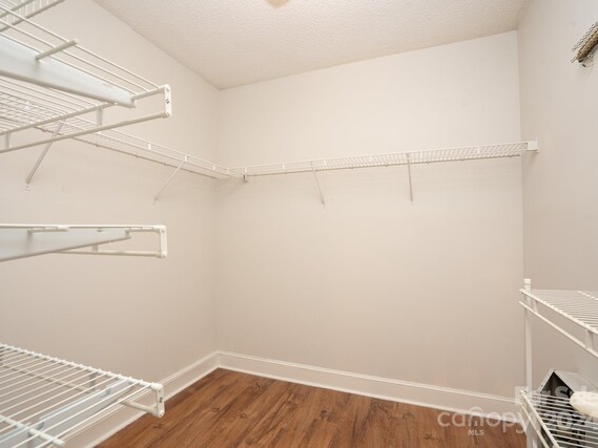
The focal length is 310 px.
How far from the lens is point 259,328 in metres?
2.56

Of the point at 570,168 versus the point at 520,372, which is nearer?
the point at 570,168

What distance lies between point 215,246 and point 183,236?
0.42m

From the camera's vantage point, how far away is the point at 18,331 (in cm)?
138

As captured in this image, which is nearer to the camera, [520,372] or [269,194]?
[520,372]

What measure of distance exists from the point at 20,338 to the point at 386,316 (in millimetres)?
2063

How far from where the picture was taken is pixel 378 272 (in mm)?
2229

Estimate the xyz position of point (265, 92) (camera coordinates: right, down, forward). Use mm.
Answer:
(-284, -1094, 2590)

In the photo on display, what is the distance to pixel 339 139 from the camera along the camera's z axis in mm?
2348

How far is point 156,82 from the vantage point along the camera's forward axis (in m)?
2.08

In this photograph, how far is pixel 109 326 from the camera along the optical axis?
1765 mm

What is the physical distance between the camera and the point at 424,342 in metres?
2.13

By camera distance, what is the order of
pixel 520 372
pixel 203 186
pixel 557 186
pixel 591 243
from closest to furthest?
pixel 591 243, pixel 557 186, pixel 520 372, pixel 203 186

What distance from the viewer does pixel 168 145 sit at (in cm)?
218

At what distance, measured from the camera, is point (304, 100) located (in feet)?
8.07

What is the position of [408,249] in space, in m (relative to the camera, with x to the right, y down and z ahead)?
(0.74, 0.17, 2.17)

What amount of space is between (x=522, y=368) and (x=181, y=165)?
2.47 meters

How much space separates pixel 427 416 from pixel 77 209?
7.80 ft

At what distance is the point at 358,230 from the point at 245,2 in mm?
1571

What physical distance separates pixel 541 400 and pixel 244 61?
2.51m

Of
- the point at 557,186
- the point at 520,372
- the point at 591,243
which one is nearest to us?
the point at 591,243

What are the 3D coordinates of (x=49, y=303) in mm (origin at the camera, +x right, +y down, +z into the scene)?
(-1231, 394, 1493)

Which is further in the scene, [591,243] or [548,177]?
[548,177]
